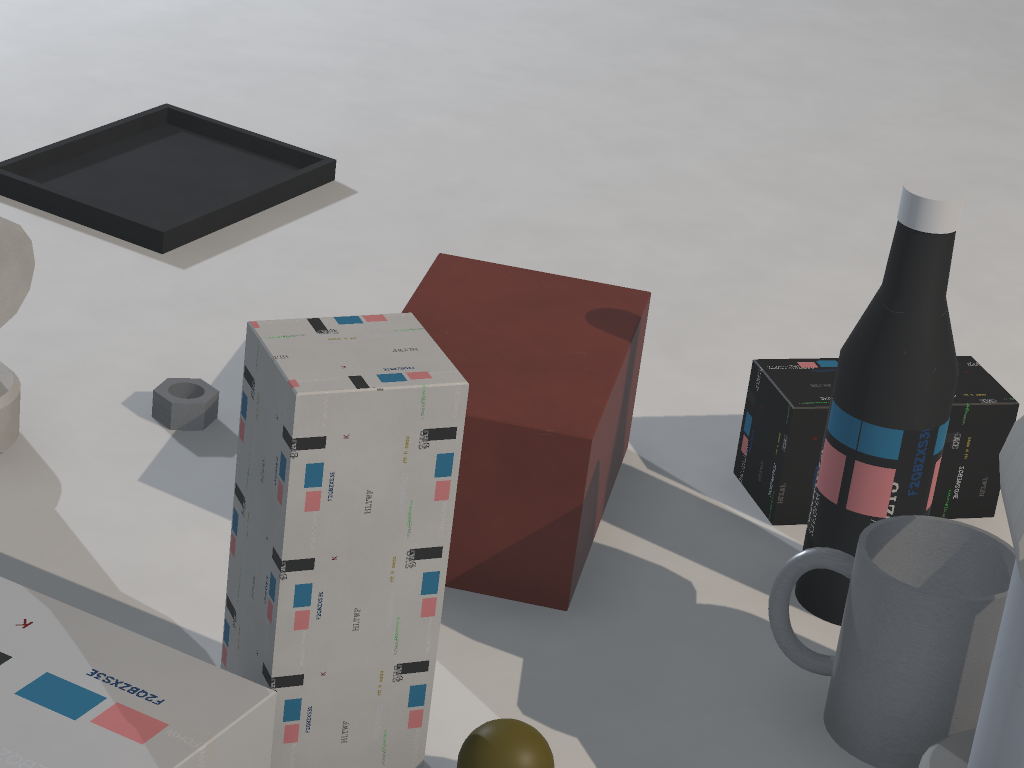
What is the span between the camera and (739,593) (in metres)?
1.295

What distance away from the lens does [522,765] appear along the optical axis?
1068mm

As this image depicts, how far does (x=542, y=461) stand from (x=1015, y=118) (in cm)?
97.9

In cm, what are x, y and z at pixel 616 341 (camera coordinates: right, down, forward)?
(5.6, -2.3, 132.4)

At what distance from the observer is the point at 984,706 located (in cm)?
108.1

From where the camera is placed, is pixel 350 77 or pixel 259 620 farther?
pixel 350 77

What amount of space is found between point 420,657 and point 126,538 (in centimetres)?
26.0

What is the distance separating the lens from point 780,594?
1183 mm

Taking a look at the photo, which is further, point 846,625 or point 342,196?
point 342,196

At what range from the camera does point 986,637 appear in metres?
1.130

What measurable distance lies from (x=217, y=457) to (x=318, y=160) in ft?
1.453

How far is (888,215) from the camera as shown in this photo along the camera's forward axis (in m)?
1.832

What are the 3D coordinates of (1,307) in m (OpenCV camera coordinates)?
(-0.268, -0.040, 1.303)

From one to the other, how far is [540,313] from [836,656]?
27.4 cm

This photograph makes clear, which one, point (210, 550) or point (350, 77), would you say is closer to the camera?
point (210, 550)

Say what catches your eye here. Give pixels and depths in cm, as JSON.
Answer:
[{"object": "bottle", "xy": [888, 395], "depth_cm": 122.0}, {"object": "box", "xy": [533, 417], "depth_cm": 122.9}]

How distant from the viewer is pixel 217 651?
1.186 m

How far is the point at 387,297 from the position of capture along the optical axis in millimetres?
1589
